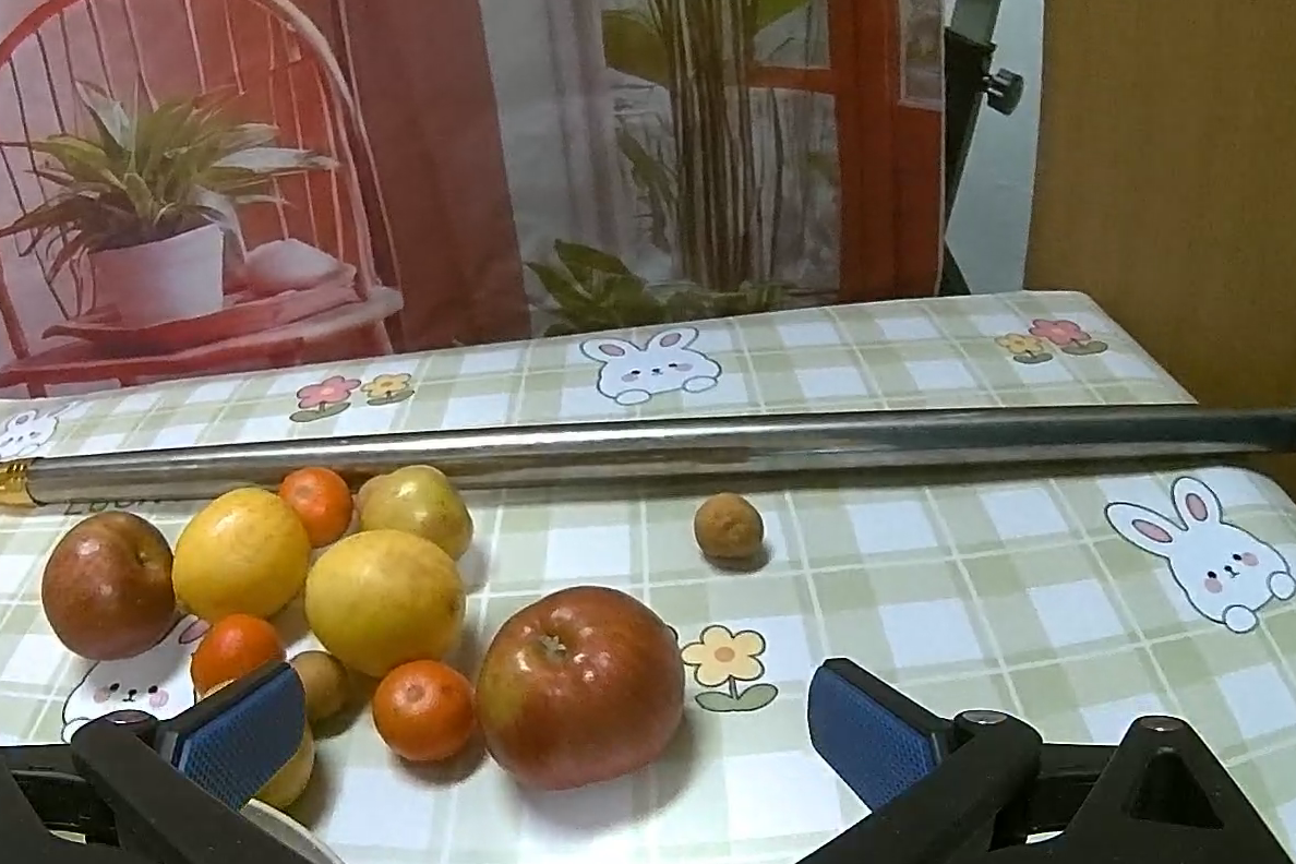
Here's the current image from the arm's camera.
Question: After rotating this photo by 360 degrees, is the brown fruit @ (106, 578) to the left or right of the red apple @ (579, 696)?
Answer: left

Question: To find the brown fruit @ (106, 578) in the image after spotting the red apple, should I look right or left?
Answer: left

